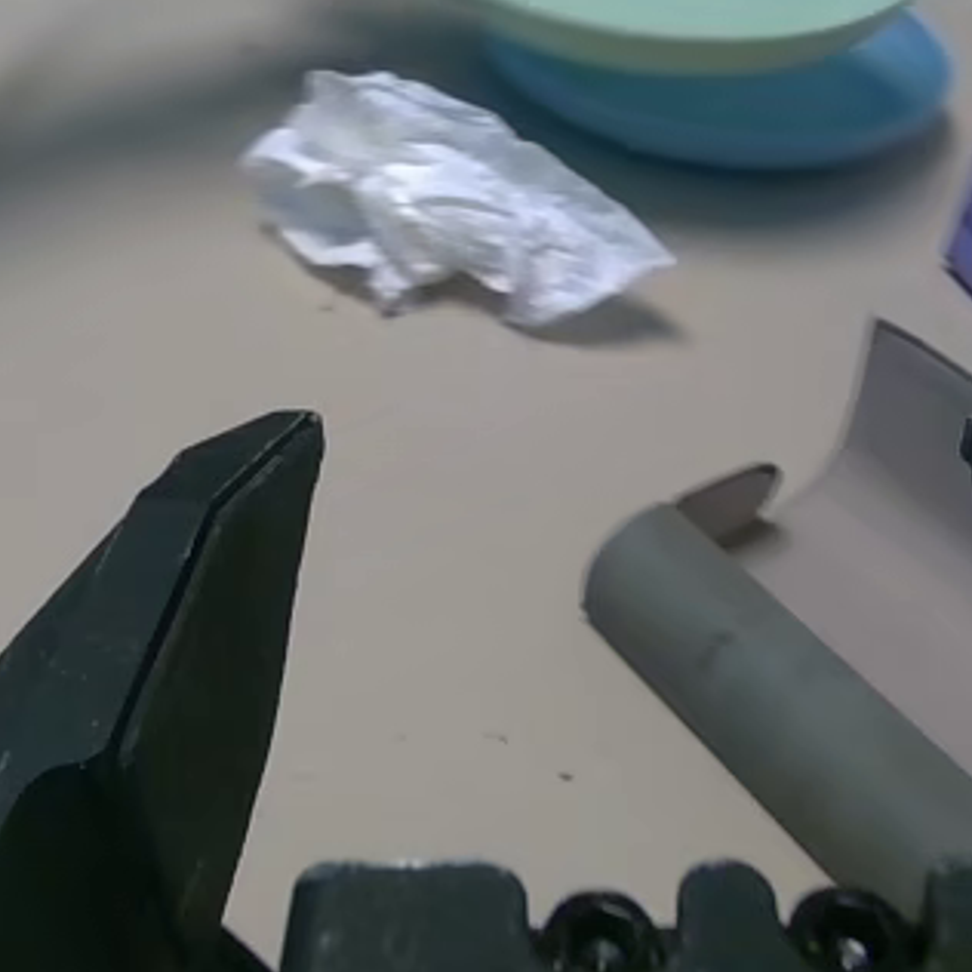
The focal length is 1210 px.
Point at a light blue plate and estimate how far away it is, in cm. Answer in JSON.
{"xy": [696, 106], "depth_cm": 43.2}
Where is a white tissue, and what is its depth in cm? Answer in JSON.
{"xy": [389, 179], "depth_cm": 33.9}
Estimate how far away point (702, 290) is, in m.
0.367
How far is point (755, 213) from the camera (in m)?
0.409
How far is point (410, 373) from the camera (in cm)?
31.9
